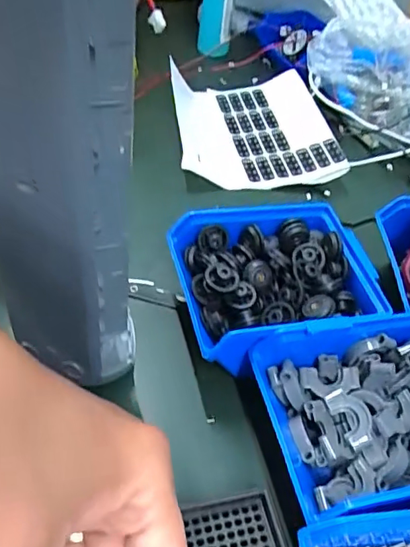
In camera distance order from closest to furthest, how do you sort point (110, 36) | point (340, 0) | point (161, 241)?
point (110, 36)
point (161, 241)
point (340, 0)

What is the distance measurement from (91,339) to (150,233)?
141mm

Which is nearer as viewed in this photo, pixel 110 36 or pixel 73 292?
pixel 110 36

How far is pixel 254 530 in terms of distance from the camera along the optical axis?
26.6 centimetres

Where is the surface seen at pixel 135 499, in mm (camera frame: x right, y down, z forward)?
(-25, 81, 173)

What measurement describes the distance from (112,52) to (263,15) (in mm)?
634

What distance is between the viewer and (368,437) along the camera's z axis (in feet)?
0.984

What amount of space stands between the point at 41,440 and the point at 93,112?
0.433 feet

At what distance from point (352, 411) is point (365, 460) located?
0.031 m

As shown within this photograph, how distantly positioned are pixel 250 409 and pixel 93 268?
190mm

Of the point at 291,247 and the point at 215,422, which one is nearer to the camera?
the point at 215,422

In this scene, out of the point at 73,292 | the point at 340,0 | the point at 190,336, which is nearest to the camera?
the point at 73,292

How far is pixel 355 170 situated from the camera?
55.6 cm

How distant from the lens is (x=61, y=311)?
0.943ft

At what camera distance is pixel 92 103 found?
21.2 centimetres

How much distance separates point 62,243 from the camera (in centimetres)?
24.7

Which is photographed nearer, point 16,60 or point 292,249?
point 16,60

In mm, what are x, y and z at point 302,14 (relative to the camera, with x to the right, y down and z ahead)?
(138, -356, 749)

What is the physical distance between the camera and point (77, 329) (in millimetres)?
296

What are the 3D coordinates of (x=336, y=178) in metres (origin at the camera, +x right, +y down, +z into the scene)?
(0.138, -0.097, 0.537)

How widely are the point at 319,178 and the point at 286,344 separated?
10.58 inches

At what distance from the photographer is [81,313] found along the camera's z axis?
28.6 centimetres

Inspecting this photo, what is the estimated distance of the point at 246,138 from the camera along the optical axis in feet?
1.959
